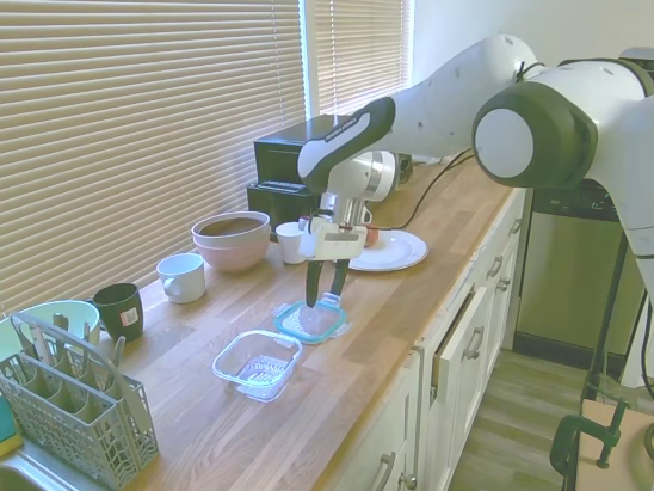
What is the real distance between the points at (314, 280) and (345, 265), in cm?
10.4
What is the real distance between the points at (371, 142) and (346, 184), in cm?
14.0
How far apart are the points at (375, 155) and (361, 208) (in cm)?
13.8
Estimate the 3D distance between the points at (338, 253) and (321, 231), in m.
0.088
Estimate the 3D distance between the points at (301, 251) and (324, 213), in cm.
8.5
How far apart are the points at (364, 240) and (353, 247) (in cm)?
3.9
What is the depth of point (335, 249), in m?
0.932
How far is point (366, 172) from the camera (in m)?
0.800
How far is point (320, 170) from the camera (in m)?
0.765
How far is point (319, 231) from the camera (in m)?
0.869
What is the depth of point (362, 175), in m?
0.798
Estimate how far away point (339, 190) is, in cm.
81.0
